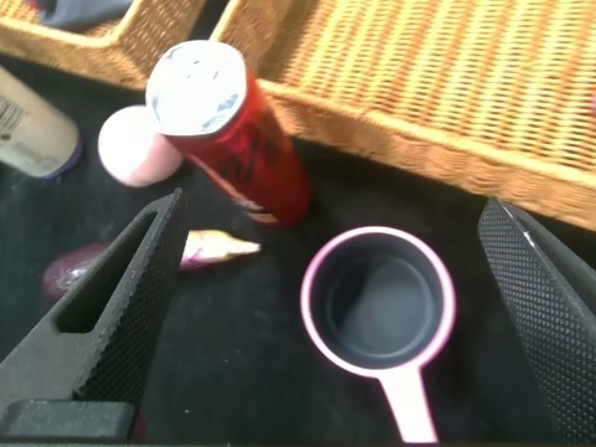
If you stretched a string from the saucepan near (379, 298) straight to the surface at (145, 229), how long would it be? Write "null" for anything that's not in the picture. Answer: About 21.1cm.
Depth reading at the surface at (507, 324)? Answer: About 26.3cm.
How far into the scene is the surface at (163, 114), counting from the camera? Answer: About 19.0cm.
